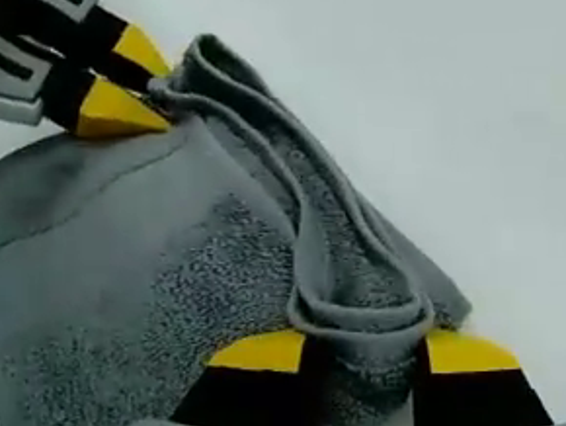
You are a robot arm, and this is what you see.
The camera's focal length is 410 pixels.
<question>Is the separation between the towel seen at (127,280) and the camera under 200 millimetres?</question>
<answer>Yes</answer>
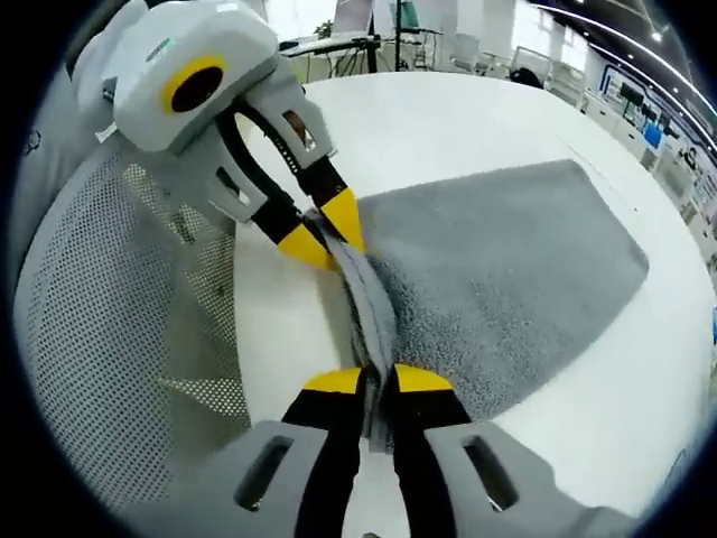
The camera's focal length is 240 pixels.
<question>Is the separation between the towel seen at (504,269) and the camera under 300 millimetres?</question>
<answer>Yes</answer>
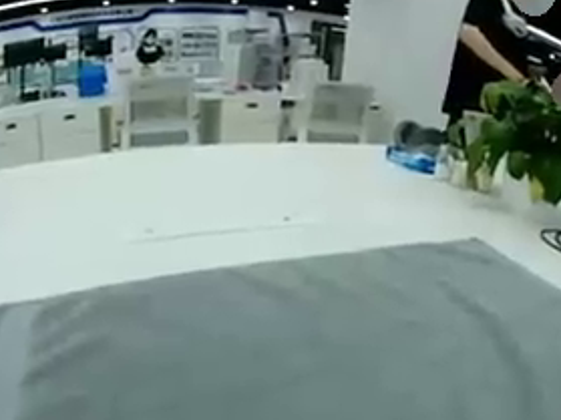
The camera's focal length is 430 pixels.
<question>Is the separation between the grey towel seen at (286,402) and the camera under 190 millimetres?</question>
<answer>No</answer>
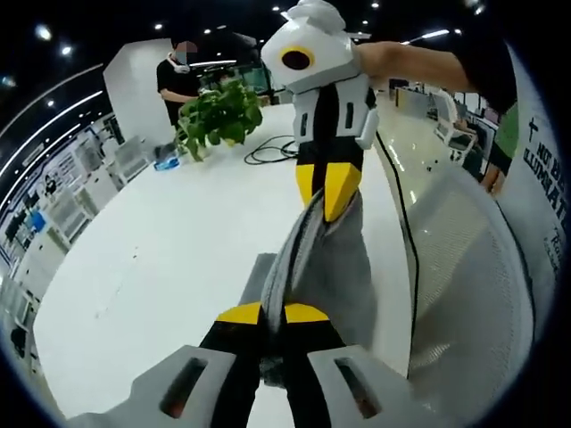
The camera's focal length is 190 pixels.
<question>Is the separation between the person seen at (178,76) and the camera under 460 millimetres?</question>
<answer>No</answer>
